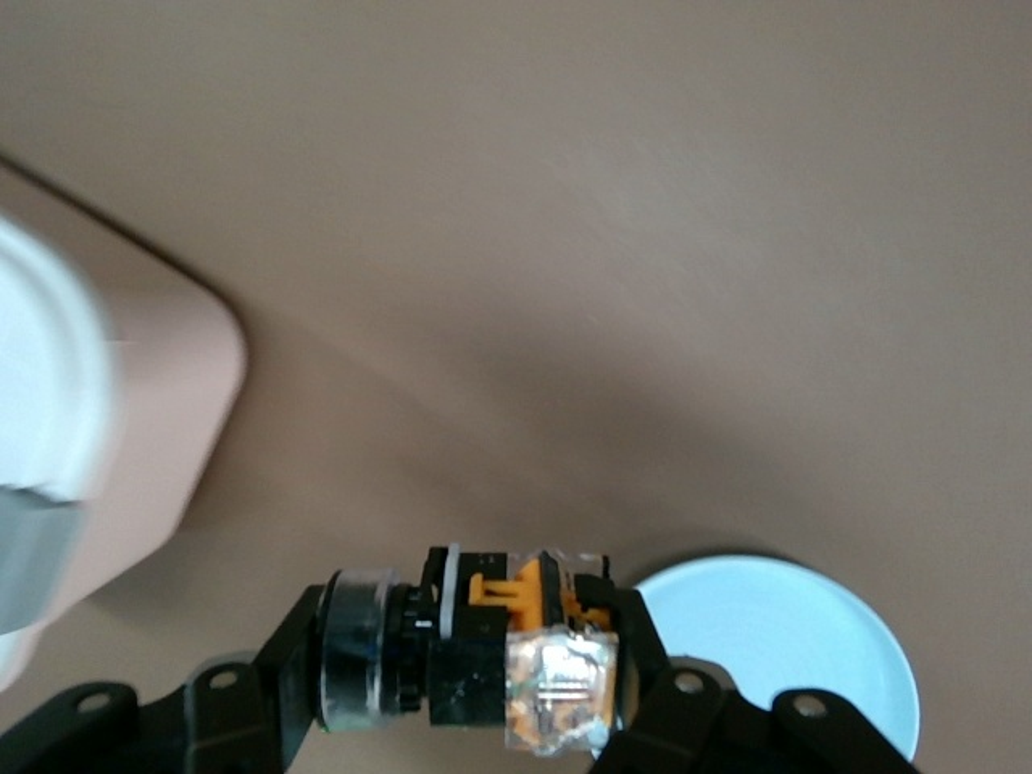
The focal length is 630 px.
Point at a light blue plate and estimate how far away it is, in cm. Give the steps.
Pixel: (776, 621)
Edge pixels: (639, 587), (915, 683)
Span in the image = √((915 - 639)² + (683 - 587)²) = 292 px
Real span ≈ 15.7 cm
Depth = focal length · real span / span in the image = 630 · 15.7 / 292 = 33.9 cm
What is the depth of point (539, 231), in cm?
34.8
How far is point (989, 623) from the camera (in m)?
0.339
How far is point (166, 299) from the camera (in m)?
0.309
